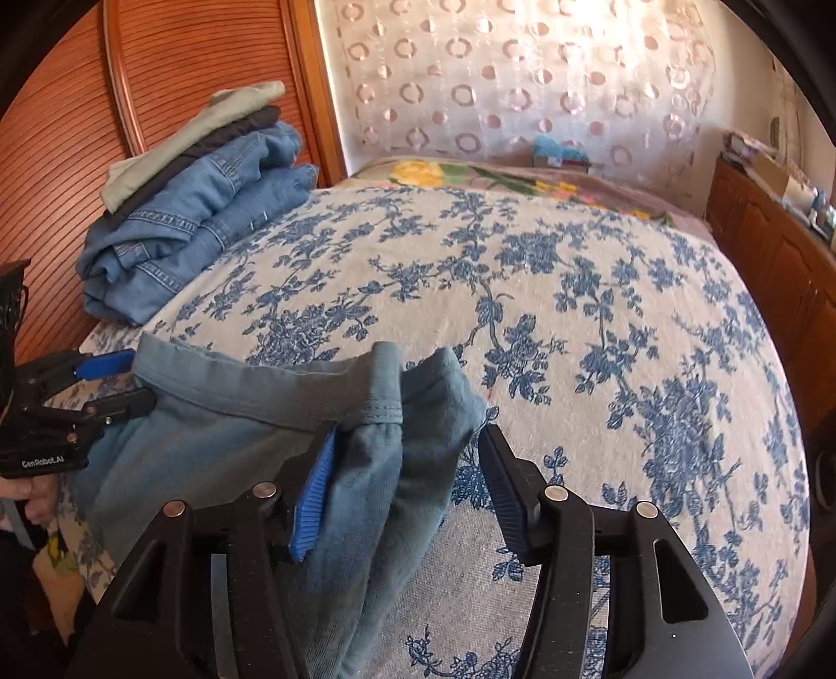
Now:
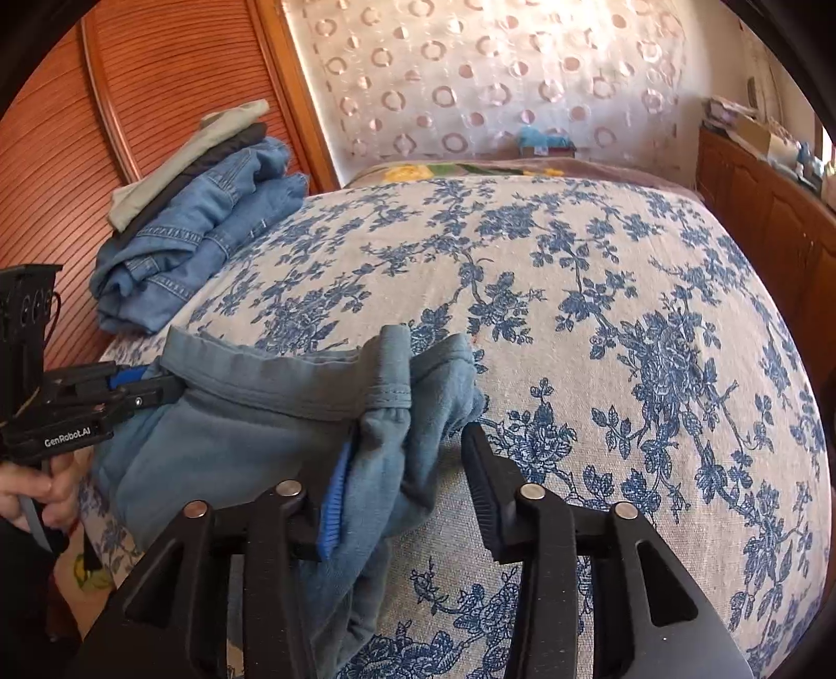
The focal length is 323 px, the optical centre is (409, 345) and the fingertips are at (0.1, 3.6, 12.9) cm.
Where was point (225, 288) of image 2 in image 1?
[218, 285]
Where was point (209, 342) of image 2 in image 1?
[186, 350]
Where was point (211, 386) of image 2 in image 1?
[187, 394]
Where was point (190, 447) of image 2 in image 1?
[167, 458]
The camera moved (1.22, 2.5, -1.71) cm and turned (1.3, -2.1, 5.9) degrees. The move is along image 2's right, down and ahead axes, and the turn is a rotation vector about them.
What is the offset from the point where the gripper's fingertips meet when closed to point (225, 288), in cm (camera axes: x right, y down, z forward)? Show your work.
Same point in image 1: (218, 285)
Lens distortion: too large to triangulate
Depth ~ 27.7 cm
Right of the camera ~ -18.0 cm
Down from the camera ~ -5.7 cm
Offset = (right, down, depth) - fingertips = (-18.0, -5.7, 27.7) - (0.1, 3.6, 12.9) = (-18.1, -9.3, 14.8) cm
Is that point where the fingertips would close? no
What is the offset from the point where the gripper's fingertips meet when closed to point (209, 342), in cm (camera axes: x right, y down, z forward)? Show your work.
Same point in image 1: (186, 350)
Lens distortion: too large to triangulate
Depth ~ 16.8 cm
Right of the camera ~ -12.0 cm
Down from the camera ~ -0.2 cm
Offset = (right, down, depth) - fingertips = (-12.0, -0.2, 16.8) - (0.1, 3.6, 12.9) = (-12.1, -3.8, 3.9) cm
Is that point where the fingertips would close? no
